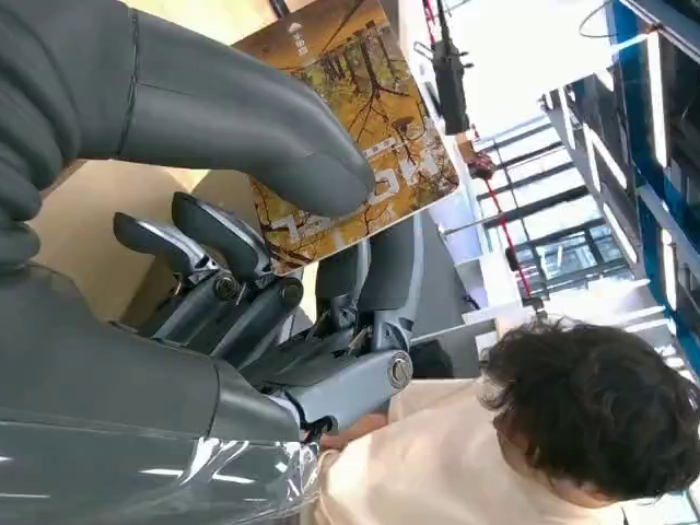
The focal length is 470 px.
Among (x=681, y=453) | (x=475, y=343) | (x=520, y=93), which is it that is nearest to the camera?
(x=681, y=453)

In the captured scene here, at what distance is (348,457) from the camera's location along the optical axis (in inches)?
32.79

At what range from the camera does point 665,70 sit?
3.231 meters

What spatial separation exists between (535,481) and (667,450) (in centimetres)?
24.1

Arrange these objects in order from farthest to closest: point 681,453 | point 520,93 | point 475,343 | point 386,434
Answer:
1. point 520,93
2. point 475,343
3. point 386,434
4. point 681,453

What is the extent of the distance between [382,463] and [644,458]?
448 millimetres

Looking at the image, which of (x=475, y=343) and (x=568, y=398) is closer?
(x=568, y=398)

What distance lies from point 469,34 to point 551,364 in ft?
11.720

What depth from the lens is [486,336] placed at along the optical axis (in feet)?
9.239

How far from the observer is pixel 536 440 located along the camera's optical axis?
1.683 ft

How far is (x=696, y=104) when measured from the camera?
3.116 m

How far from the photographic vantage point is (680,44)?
2.729m

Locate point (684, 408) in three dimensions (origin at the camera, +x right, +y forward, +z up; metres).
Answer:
(0.352, 0.479, -0.154)

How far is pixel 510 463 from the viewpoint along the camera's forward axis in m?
0.683

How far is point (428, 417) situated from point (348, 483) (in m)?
0.186

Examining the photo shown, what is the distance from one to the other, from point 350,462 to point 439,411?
7.22 inches

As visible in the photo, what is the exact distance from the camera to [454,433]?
0.806 metres

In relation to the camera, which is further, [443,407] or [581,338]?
[443,407]

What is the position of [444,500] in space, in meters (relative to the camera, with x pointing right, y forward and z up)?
(0.146, 0.714, -0.365)

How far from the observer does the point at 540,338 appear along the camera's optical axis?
1.776 ft

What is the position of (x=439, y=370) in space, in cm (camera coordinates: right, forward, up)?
(55.3, 289.9, -66.7)

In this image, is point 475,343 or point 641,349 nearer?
point 641,349

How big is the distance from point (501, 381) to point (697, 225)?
4290mm
